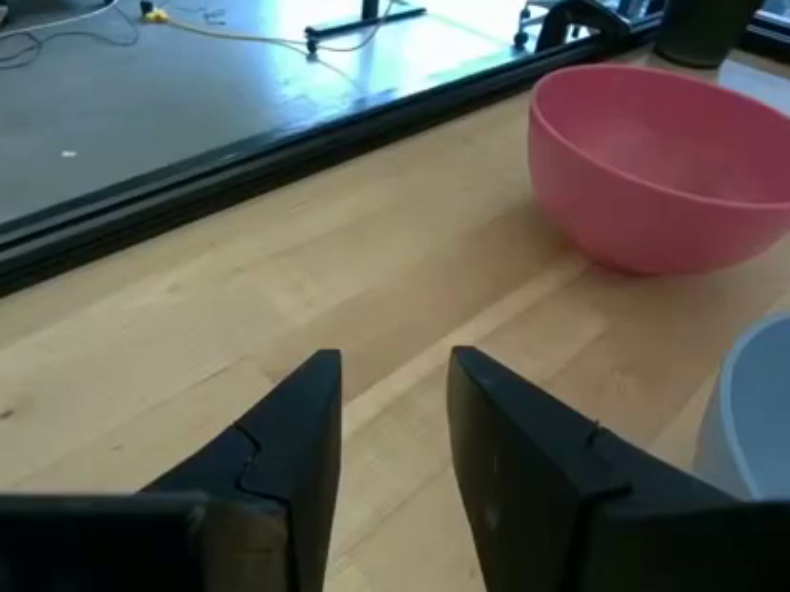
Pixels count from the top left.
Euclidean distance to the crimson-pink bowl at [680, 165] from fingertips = 351 millimetres
